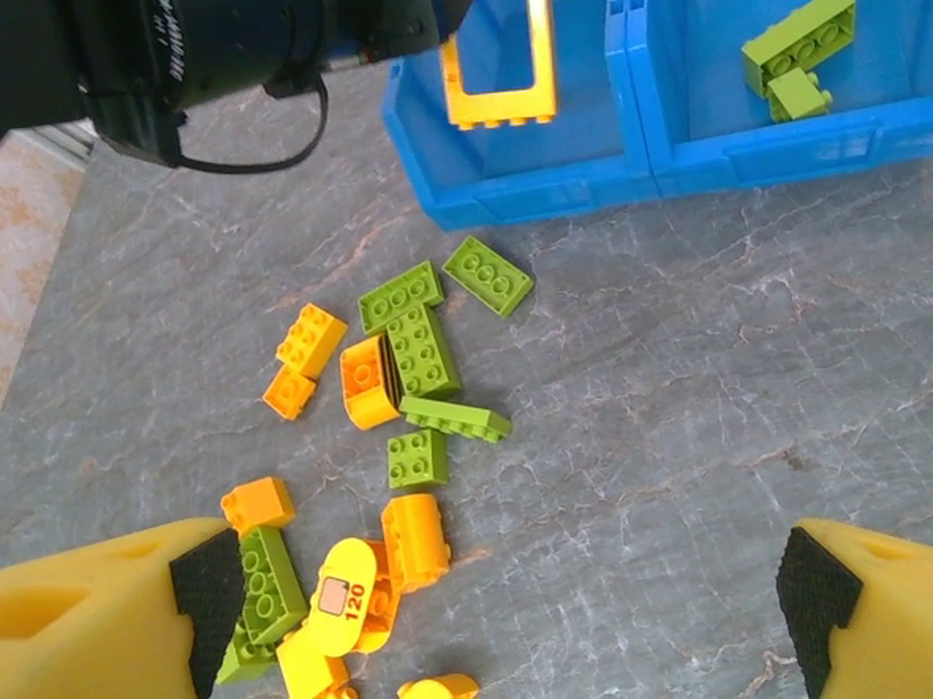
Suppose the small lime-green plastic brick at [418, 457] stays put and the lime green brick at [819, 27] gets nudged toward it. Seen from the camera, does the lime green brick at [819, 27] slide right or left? left
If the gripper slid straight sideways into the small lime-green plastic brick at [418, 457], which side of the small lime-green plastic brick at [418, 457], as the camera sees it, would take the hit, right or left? right
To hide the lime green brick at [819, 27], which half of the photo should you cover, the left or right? right
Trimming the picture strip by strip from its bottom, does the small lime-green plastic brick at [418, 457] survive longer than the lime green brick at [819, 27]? no
